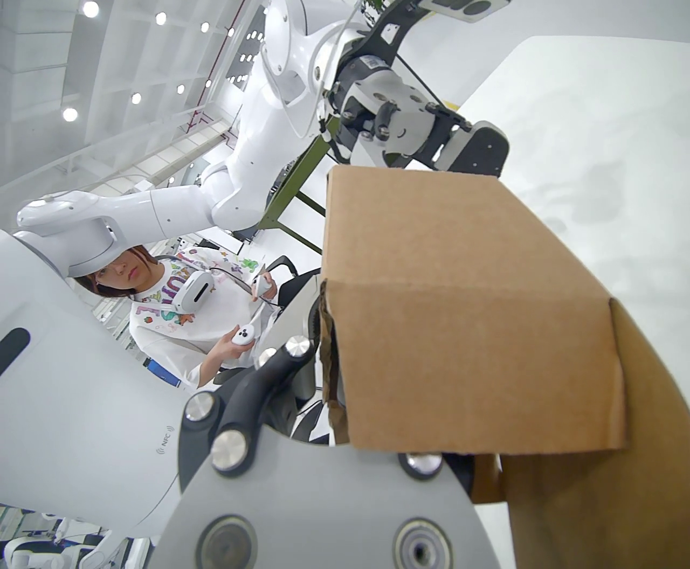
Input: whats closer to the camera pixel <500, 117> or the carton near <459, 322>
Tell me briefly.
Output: The carton near <459, 322>, I think.
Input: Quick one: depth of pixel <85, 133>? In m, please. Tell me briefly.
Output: Around 3.85 meters.
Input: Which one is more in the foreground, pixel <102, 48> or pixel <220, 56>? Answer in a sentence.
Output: Pixel <102, 48> is nearer.
